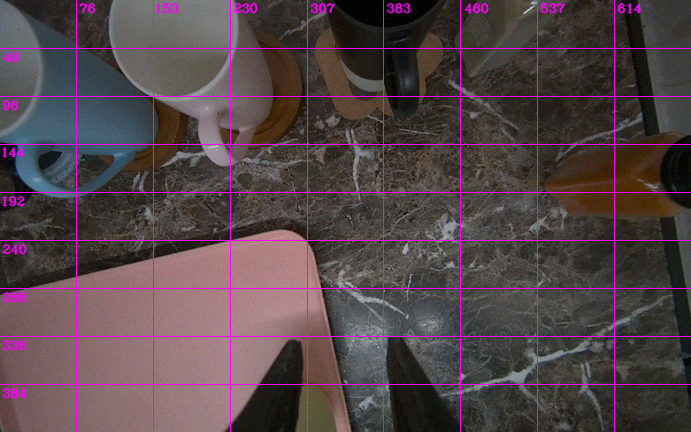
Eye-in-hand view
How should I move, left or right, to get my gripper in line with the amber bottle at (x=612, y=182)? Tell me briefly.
Right, no doubt.
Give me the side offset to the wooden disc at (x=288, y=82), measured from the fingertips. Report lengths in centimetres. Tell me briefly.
From here, 5.4 cm left.
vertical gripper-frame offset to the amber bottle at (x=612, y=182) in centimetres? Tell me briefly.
Around 2.6 cm up, I think.
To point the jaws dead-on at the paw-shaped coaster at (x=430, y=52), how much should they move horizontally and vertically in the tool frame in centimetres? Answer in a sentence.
Shift it 8.9 cm right and 11.4 cm up.
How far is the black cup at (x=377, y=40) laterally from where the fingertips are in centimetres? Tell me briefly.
Approximately 2.2 cm right.
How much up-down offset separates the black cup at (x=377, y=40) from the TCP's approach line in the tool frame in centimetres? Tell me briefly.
Approximately 11.0 cm up.
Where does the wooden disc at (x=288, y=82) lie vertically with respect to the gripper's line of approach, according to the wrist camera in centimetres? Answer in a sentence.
Jog 8.9 cm up.
